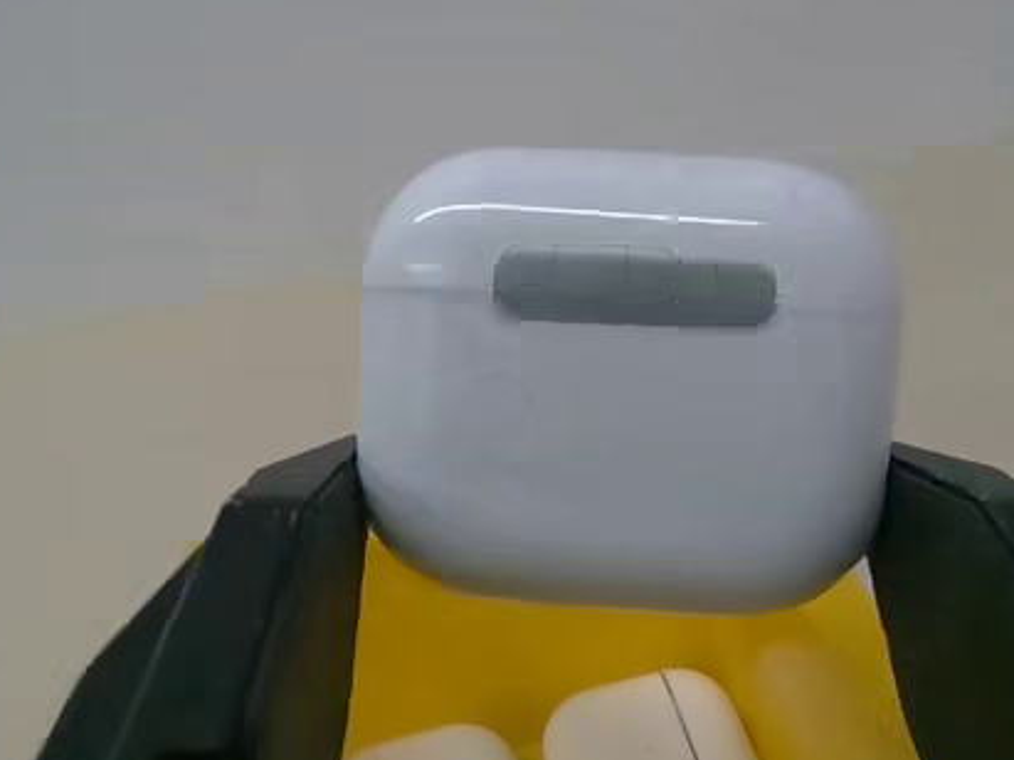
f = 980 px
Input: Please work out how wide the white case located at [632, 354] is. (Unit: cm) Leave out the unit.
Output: 4.7
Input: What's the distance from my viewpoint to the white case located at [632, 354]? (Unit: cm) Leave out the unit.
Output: 8.4
